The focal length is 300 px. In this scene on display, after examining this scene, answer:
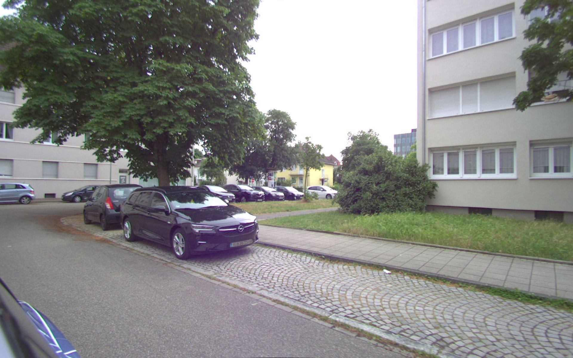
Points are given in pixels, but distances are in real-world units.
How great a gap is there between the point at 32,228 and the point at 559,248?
1488 cm

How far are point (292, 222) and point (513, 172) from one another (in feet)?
30.4

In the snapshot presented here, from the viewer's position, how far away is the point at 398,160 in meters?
12.8

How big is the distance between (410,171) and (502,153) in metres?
3.60

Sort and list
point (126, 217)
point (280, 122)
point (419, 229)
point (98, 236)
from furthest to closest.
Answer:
point (280, 122) > point (98, 236) > point (126, 217) > point (419, 229)

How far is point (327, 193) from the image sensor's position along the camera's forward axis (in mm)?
31017

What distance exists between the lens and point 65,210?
686 inches

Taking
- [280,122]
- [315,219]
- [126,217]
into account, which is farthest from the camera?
[280,122]

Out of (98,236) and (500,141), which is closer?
(98,236)

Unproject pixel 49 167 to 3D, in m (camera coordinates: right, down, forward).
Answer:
(-20.85, -0.93, 26.65)

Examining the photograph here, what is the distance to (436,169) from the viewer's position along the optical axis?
47.0ft

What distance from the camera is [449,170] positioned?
1371 cm

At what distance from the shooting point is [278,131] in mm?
49941

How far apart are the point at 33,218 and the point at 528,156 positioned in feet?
68.6

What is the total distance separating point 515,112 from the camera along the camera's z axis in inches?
464

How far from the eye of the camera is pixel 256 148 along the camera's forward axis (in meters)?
44.6

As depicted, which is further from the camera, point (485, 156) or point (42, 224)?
point (485, 156)

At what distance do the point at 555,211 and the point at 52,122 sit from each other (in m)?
24.8

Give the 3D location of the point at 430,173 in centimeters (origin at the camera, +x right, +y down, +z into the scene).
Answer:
(700, -20, 1401)

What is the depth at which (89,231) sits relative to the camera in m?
10.1

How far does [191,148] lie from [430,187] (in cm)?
1299

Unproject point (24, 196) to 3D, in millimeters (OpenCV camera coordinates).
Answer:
(-19230, 1354, 22209)

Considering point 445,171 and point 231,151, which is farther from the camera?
point 231,151
